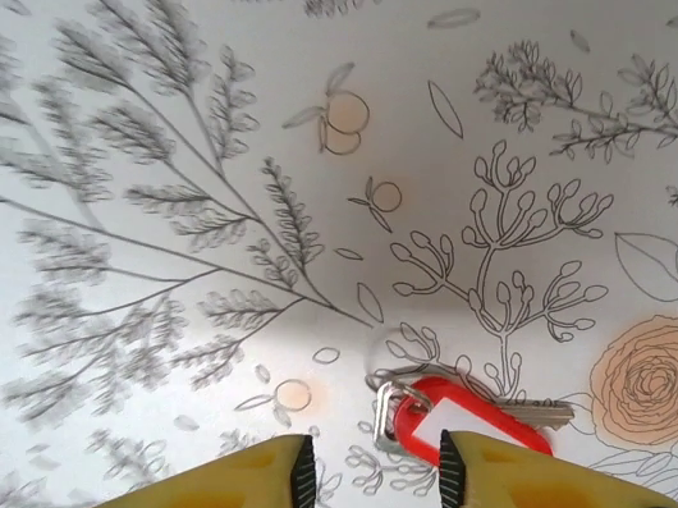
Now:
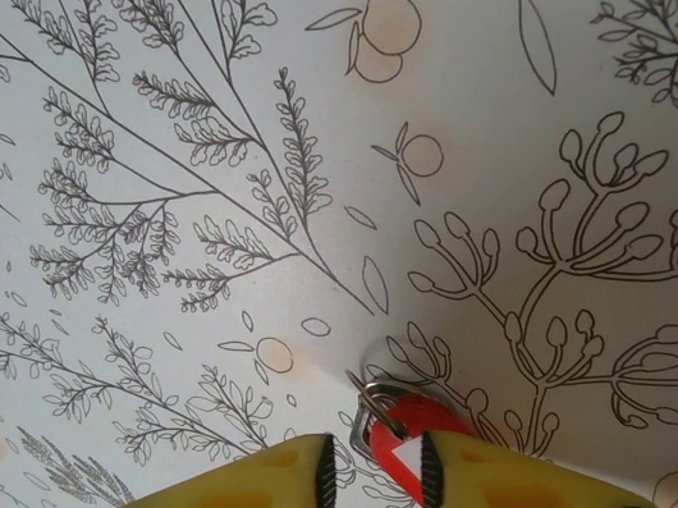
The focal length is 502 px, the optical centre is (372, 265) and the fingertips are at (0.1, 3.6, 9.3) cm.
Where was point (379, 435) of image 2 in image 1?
[400, 424]
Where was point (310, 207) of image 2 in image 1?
[306, 258]
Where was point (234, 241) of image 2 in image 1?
[242, 306]
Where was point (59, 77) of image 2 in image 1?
[42, 208]
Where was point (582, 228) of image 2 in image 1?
[500, 217]
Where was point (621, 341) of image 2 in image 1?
[542, 284]
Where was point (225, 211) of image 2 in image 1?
[230, 283]
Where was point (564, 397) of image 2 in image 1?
[519, 337]
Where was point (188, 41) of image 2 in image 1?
[181, 153]
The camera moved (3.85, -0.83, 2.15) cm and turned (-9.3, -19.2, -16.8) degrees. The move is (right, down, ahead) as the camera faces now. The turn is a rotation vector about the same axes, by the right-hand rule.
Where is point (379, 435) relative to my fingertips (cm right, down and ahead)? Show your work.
Same point in image 1: (400, 424)
Lens distortion: small
Corrected for the turn = (400, 424) rotated by (9.3, 19.2, 16.8) degrees = (534, 372)
Parallax in x = 534 - 379 = 155 px
Pixels from centre = 534 - 372 = 162 px
Depth = (focal length · move right - pixels from centre · move ahead) / parallax = (502 · 3.85 - 162 · 2.15) / 155 = (1932.7 - 348.3) / 155 = 1584.4 / 155 = 10.2 cm
Right of the camera = (x - centre x) · depth / focal length = (379 - 372) · 10.2 / 502 = 0.1 cm
Down from the camera = (y - centre y) · depth / focal length = (435 - 265) · 10.2 / 502 = 3.5 cm
Offset = (right, down, depth) - fingertips = (0.1, 3.5, 10.2) - (0.1, 3.6, 9.3) = (0.0, -0.1, 0.9) cm
Would closing now pinch that exact spot? maybe
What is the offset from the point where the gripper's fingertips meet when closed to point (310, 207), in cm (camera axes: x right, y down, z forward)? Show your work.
Same point in image 1: (306, 258)
Lens distortion: small
Corrected for the turn = (306, 258) rotated by (9.3, 19.2, 16.8) degrees = (492, 181)
Parallax in x = 492 - 310 = 182 px
Pixels from centre = 492 - 372 = 120 px
Depth = (focal length · move right - pixels from centre · move ahead) / parallax = (502 · 3.85 - 120 · 2.15) / 182 = (1932.7 - 258) / 182 = 1674.7 / 182 = 9.2 cm
Right of the camera = (x - centre x) · depth / focal length = (310 - 372) · 9.2 / 502 = -1.1 cm
Down from the camera = (y - centre y) · depth / focal length = (207 - 265) · 9.2 / 502 = -1.1 cm
Offset = (right, down, depth) - fingertips = (-1.1, -1.1, 9.2) - (0.1, 3.6, 9.3) = (-1.2, -4.7, -0.1) cm
Would closing now pinch that exact spot? no
